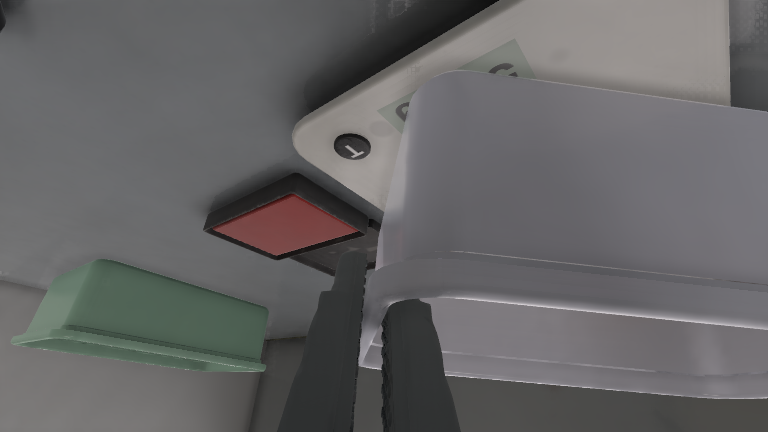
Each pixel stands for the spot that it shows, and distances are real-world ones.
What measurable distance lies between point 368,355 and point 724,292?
18.4cm

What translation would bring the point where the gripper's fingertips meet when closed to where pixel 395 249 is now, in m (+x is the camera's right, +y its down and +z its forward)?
(0.008, -0.013, -0.036)

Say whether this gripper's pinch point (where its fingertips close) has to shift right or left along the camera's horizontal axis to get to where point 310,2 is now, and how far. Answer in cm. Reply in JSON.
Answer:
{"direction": "left", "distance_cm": 2.3}

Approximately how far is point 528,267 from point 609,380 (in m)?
0.220

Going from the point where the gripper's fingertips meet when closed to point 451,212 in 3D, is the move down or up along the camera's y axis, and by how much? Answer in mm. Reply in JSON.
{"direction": "up", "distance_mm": 25}

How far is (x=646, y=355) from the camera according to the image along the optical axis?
0.854 feet

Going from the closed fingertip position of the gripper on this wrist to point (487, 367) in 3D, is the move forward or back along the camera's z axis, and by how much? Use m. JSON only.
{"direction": "forward", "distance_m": 0.081}

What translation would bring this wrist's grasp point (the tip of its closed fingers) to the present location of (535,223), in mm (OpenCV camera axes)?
(47, -22, -59)

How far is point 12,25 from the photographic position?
15.8 centimetres

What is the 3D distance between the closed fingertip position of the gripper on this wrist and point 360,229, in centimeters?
10.8

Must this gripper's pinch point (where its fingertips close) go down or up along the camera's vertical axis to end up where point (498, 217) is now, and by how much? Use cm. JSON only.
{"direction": "up", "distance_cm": 2.4}

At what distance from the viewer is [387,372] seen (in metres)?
0.100

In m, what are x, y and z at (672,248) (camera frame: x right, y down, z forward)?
(0.082, 0.009, 0.108)

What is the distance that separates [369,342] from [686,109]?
0.146m

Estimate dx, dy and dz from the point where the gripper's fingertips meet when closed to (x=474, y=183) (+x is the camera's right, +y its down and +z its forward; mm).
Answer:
(30, -34, -55)

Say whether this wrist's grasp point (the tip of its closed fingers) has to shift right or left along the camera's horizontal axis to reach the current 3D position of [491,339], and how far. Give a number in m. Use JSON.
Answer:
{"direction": "right", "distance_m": 0.076}

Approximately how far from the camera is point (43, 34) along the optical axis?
16.1 cm

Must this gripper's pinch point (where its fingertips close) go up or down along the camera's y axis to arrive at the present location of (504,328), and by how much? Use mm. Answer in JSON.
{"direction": "down", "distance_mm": 52}

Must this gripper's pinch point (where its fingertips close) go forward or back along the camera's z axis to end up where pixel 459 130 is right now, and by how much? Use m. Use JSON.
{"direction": "back", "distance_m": 0.046}

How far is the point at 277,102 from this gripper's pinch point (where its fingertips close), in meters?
0.096
